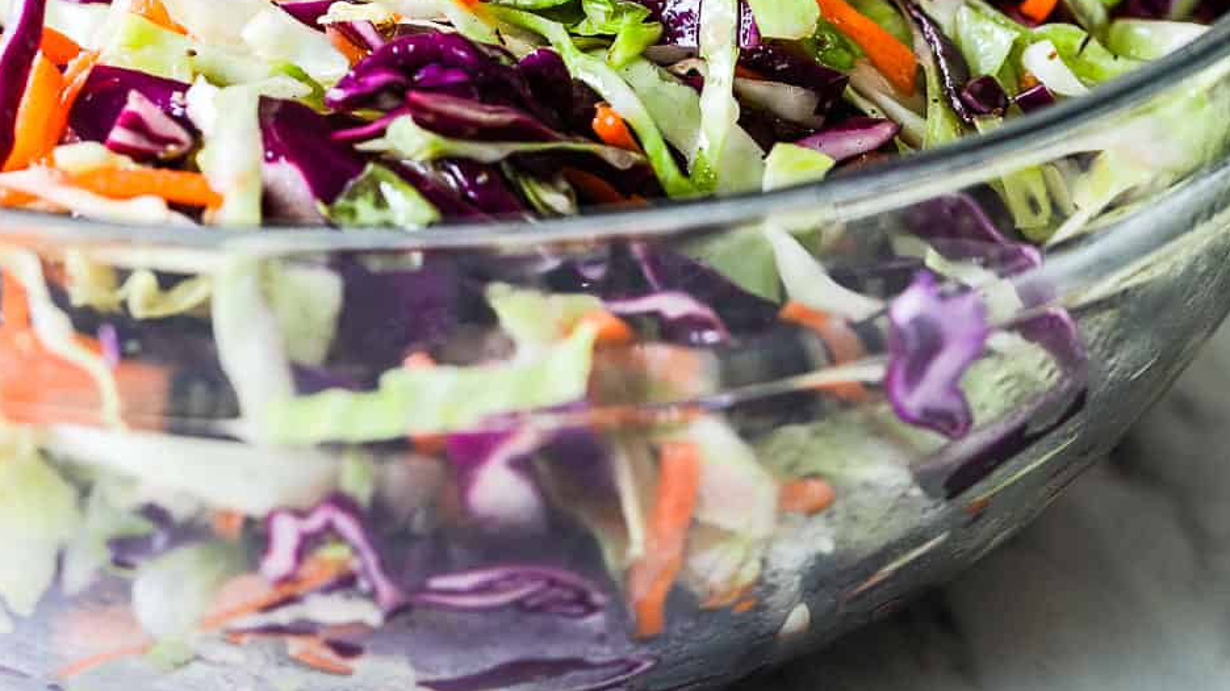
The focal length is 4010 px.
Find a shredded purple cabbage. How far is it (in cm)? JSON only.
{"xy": [933, 352], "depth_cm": 57.5}
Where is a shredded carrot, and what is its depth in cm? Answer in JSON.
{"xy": [86, 180], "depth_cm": 59.4}
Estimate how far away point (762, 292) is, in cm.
56.0
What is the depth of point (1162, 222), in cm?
59.8
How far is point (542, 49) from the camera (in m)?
0.630
